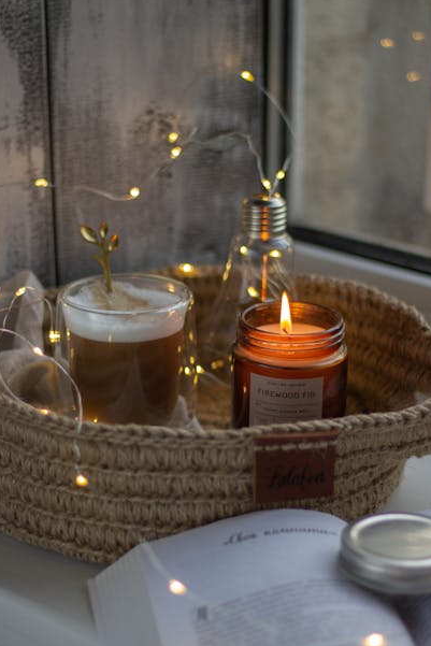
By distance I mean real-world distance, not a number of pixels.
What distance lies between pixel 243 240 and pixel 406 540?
405 millimetres

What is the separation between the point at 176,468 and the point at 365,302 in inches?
13.2

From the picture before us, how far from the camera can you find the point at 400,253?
1105 mm

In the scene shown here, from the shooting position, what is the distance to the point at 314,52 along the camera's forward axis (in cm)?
120

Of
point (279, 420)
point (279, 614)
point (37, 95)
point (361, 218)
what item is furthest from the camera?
point (361, 218)

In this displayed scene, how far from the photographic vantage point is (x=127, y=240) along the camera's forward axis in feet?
3.38

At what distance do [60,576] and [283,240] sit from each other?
1.35 ft

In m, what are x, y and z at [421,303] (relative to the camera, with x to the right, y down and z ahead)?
(0.21, -0.02, 1.04)

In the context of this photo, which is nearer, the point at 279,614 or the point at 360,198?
the point at 279,614

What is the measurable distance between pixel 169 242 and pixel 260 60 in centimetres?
23

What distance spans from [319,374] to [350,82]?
610 mm

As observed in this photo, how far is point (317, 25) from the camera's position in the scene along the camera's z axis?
1.20 metres

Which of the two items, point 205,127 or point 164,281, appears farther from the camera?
point 205,127

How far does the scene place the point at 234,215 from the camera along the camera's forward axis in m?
1.12

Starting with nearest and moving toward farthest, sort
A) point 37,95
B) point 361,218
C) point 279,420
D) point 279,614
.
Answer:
point 279,614, point 279,420, point 37,95, point 361,218

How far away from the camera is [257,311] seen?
2.69ft

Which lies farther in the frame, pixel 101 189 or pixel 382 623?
pixel 101 189

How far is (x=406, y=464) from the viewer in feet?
2.71

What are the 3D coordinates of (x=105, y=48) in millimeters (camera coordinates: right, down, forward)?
(-105, -261, 955)

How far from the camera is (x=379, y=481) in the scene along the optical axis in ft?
2.34

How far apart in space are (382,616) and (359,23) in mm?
847

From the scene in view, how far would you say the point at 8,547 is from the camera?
0.69m

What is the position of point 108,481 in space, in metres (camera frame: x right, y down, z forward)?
(-0.07, 0.10, 0.64)
